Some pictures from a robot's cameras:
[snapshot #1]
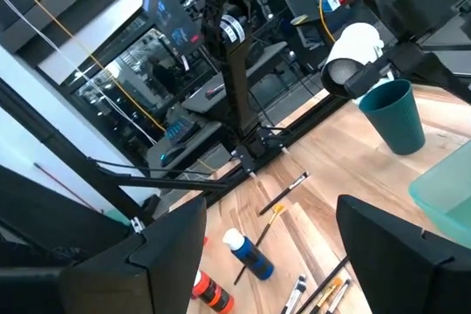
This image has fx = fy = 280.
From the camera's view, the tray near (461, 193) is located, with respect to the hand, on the right.
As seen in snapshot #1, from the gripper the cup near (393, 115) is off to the right.
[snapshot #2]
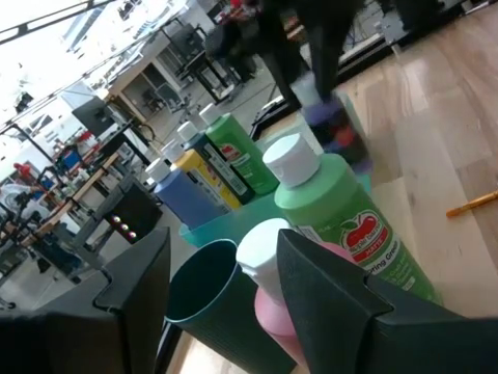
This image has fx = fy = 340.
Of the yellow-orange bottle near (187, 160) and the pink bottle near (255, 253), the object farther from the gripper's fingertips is the yellow-orange bottle.
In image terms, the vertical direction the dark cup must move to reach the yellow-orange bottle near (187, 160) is up.
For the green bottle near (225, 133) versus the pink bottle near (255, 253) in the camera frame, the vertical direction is up.
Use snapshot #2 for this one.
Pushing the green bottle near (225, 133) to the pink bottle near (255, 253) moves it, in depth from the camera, closer
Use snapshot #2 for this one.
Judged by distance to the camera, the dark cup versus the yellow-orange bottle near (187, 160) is closer.
